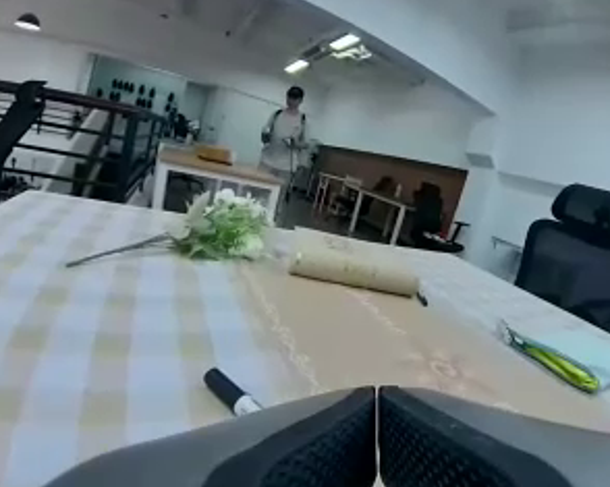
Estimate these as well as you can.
(1) Give me the depth of the spot at (482,386). Roughly is fine.
Solution: Approximately 302 millimetres.
(2) Report the depth value at the spot at (108,398). Roughly is fine.
Solution: Approximately 205 millimetres.
(3) Range to the spot at (461,154)? Roughly is fine.
Solution: Approximately 3903 millimetres.
(4) What's the range from the camera to the spot at (542,280)? Roughly is fine.
Solution: Approximately 991 millimetres.
(5) How far back from the lens is the spot at (310,313)? Roughly is fine.
Solution: Approximately 406 millimetres.
(6) Is the spot at (575,123) nearer to the camera than the spot at (416,131), or the other way round?
Solution: The spot at (575,123).
(7) Find the distance between the spot at (482,386) and the spot at (542,280). Roughly is fine.
Solution: Approximately 994 millimetres.
